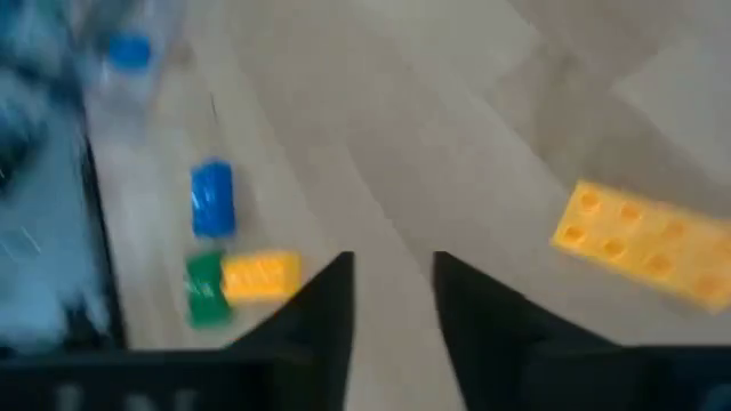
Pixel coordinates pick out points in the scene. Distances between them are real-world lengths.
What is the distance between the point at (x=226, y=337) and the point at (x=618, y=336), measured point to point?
0.278 m
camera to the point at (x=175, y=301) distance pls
0.357 m
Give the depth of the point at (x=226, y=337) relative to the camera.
0.310 m
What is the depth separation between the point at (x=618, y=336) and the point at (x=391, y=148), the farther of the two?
0.084 m
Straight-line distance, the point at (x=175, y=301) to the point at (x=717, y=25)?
0.432 m
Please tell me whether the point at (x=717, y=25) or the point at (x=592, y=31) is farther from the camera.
the point at (x=592, y=31)
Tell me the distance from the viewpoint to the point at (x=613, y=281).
0.174 m
